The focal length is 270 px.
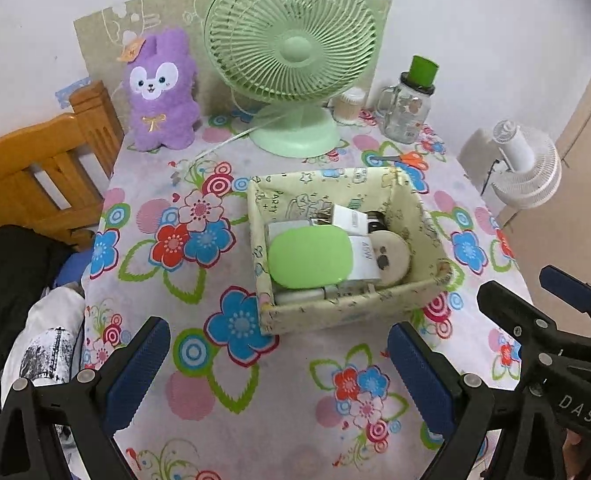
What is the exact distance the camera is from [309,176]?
0.296m

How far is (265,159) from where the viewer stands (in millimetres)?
444

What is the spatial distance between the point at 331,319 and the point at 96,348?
0.954 ft

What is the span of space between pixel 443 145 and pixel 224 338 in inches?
23.47

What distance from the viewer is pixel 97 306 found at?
280 millimetres

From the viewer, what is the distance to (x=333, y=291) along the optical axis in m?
0.296

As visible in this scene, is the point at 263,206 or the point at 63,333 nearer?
the point at 263,206

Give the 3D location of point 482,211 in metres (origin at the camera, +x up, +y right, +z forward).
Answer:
(0.056, 0.372, 0.438)

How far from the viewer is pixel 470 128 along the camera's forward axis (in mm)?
694

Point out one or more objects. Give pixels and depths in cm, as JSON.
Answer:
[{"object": "pale yellow printed fabric basket", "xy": [344, 314], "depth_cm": 24.7}]

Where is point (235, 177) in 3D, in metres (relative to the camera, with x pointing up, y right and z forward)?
(0.099, -0.096, 0.415)

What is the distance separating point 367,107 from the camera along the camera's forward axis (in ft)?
1.899

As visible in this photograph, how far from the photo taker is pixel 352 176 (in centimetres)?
30.6

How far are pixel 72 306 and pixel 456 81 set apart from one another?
3.524 ft

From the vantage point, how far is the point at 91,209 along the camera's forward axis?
1.894 ft

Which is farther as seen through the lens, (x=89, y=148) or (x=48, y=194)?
(x=48, y=194)

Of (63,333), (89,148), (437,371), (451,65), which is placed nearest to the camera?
(437,371)
